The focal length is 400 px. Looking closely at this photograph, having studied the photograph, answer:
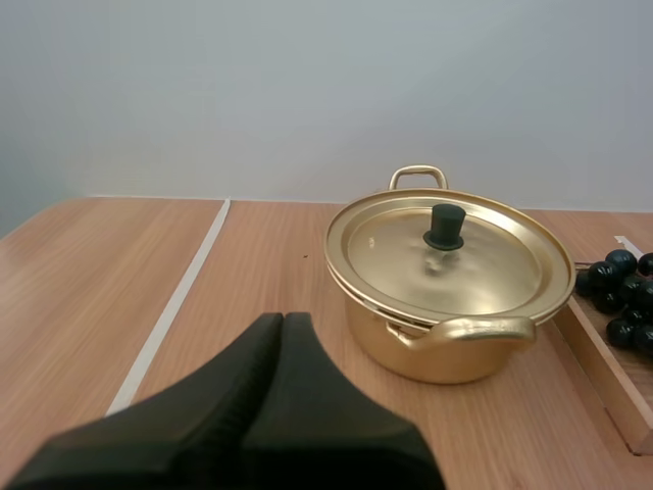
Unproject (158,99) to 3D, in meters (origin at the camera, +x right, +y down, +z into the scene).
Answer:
(-0.196, -0.162, 0.441)

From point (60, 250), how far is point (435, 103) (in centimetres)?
42.4

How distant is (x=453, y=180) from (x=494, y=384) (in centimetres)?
26.8

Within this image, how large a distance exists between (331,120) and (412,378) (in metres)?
0.29

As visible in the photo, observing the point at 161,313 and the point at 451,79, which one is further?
the point at 451,79

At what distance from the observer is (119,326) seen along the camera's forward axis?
0.32 metres

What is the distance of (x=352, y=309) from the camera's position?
27.4cm

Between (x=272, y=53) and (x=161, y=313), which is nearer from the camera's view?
(x=161, y=313)

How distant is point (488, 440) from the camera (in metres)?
0.24

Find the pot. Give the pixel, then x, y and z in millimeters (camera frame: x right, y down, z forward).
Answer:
(448,289), at (71, 28, 245)

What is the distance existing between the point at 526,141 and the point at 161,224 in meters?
0.43

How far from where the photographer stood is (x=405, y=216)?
32.5 cm

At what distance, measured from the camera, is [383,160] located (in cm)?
46.7

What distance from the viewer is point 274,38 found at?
1.315 ft

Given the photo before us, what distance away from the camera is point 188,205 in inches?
19.45

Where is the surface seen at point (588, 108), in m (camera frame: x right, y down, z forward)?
(0.274, -0.146, 0.423)

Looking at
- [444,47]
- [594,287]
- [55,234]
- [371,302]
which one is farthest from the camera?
[55,234]

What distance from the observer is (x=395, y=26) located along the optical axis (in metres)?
0.39
